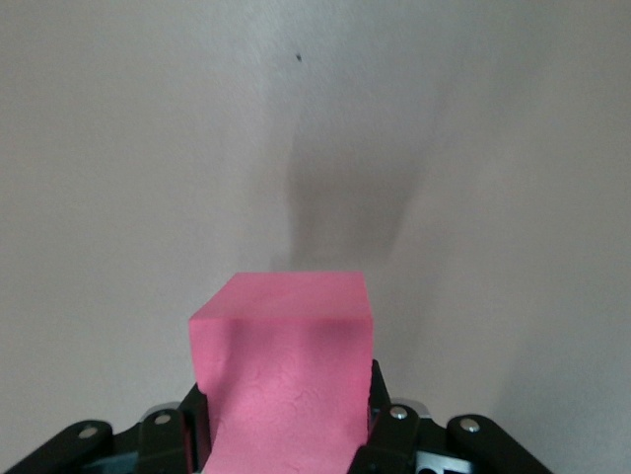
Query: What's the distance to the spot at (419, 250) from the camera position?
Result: I'd estimate 24.0 cm.
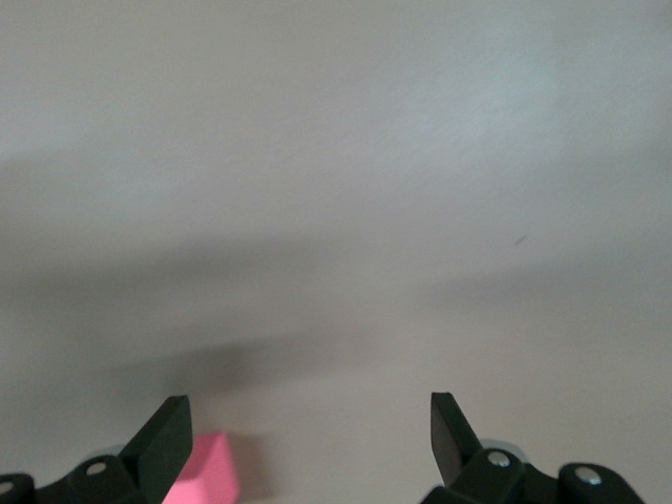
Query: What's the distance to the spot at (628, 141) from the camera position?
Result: I'd estimate 30.6 cm.
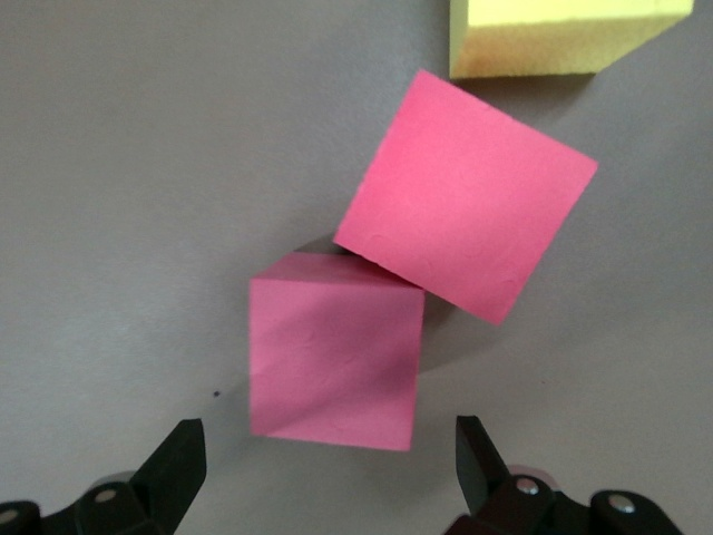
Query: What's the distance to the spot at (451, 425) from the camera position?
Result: I'd estimate 21.3 cm.
